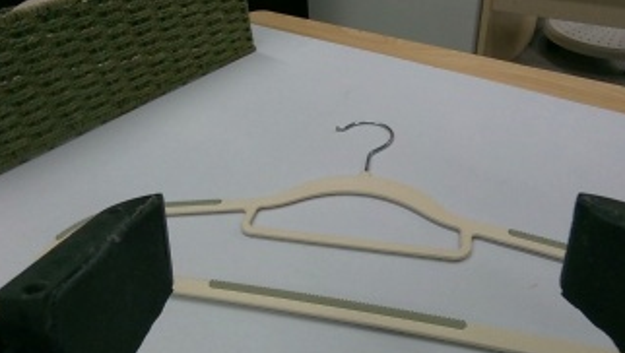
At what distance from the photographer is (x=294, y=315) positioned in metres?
0.23

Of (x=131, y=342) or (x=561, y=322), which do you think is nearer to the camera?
(x=131, y=342)

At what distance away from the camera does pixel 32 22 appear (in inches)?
14.23

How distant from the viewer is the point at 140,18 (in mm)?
426

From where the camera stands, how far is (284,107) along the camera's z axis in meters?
0.42

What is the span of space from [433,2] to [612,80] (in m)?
0.76

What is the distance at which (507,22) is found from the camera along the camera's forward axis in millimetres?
1567

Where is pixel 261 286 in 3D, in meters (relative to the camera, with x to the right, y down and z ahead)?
(-0.031, 0.066, 0.254)

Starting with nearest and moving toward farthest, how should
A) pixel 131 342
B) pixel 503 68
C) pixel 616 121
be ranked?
pixel 131 342
pixel 616 121
pixel 503 68

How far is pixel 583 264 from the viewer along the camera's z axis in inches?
3.24

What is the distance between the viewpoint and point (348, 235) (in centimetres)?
27.8

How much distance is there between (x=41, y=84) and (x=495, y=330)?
0.41 meters

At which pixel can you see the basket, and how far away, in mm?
[63, 57], 387 mm

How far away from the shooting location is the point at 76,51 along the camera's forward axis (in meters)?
0.39

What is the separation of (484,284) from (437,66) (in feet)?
0.95

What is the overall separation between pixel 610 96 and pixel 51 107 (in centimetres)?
54.0

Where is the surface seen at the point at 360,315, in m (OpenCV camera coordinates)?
(0.026, 0.076, 0.228)

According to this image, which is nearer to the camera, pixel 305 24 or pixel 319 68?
pixel 319 68
